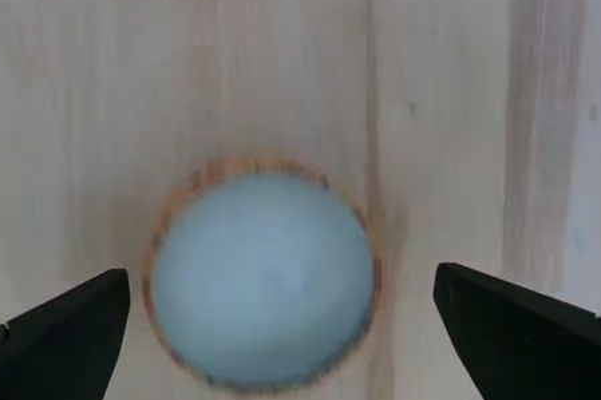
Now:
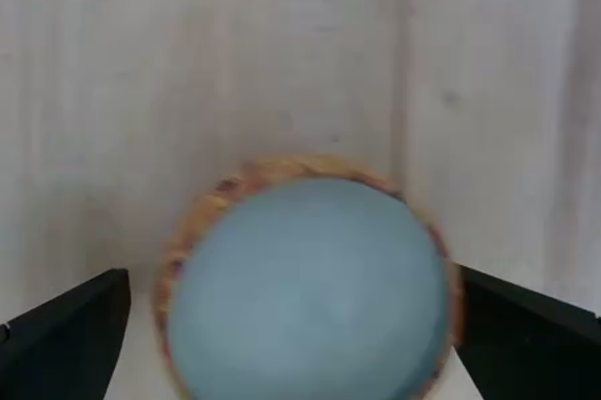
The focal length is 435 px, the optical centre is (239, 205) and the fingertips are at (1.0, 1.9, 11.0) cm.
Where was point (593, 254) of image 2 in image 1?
[541, 234]
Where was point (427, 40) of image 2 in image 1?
[392, 62]
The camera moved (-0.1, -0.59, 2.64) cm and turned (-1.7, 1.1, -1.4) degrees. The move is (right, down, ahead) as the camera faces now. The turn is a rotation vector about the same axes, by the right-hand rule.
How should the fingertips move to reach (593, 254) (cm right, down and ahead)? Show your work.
Match in image 1: (541, 234)
Lens distortion: small
With the camera's turn undone = (541, 234) rotated by (1.7, -1.1, 1.4) degrees = (528, 228)
Parallax in x = 528 - 593 = -65 px
Pixels from centre = 528 - 239 = 289 px
Depth = (focal length * move right - pixels from centre * move ahead) / parallax = (435 * (-0.1) - 289 * 2.64) / (-65) = (-43.5 - 762.96) / (-65) = -806.46 / (-65) = 12.4 cm
Right of the camera ≈ 10.3 cm
Down from the camera ≈ 1.4 cm
Offset = (right, down, depth) - fingertips = (10.3, 1.4, 12.4) - (1.0, 1.9, 11.0) = (9.3, -0.5, 1.4) cm
Would the fingertips close on that exact spot? no
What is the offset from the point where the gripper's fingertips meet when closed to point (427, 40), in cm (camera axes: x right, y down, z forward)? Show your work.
Match in image 1: (392, 62)
Lens distortion: small
With the camera's turn undone = (392, 62) rotated by (1.7, -1.1, 1.4) degrees = (388, 52)
Parallax in x = 388 - 427 = -39 px
Pixels from centre = 388 - 239 = 149 px
Depth = (focal length * move right - pixels from centre * move ahead) / parallax = (435 * (-0.1) - 149 * 2.64) / (-39) = (-43.5 - 393.36) / (-39) = -436.86 / (-39) = 11.2 cm
Right of the camera = (x - centre x) * depth / focal length = (427 - 239) * 11.2 / 435 = 4.8 cm
Down from the camera = (y - centre y) * depth / focal length = (40 - 205) * 11.2 / 435 = -4.2 cm
Offset = (right, down, depth) - fingertips = (4.8, -4.2, 11.2) - (1.0, 1.9, 11.0) = (3.8, -6.1, 0.2) cm
Would the fingertips close on that exact spot? no
